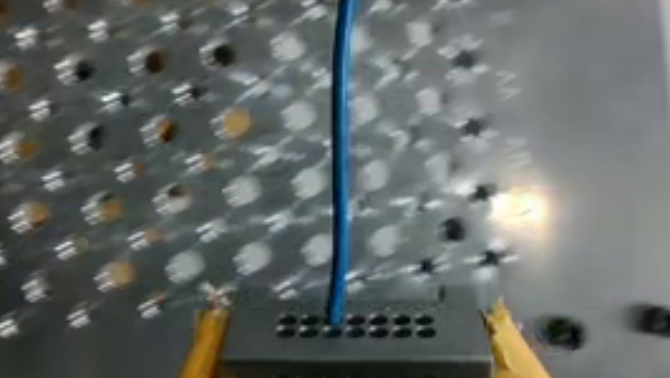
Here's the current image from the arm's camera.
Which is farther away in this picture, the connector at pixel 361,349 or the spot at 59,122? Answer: The spot at 59,122.
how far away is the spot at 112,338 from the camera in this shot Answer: 218 millimetres.
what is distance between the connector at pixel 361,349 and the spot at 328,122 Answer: 115 millimetres.
